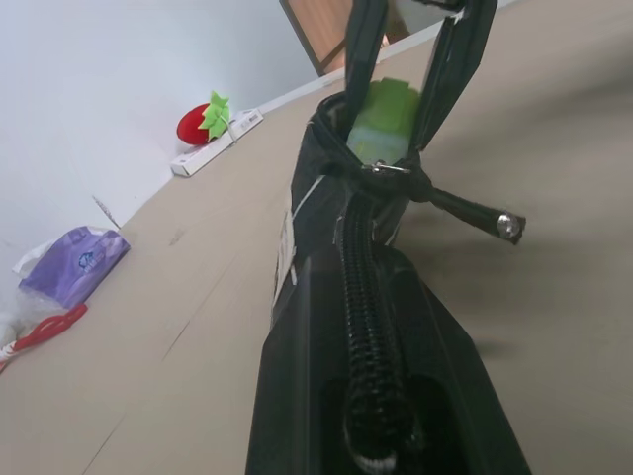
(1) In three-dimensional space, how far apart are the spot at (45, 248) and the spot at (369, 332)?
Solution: 530 millimeters.
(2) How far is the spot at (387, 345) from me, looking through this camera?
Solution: 61 millimeters.
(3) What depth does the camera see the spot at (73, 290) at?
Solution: 457 millimeters.
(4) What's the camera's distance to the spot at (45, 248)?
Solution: 471 millimeters.
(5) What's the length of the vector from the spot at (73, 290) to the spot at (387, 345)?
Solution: 497 millimeters.
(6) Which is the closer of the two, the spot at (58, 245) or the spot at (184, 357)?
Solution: The spot at (184, 357).
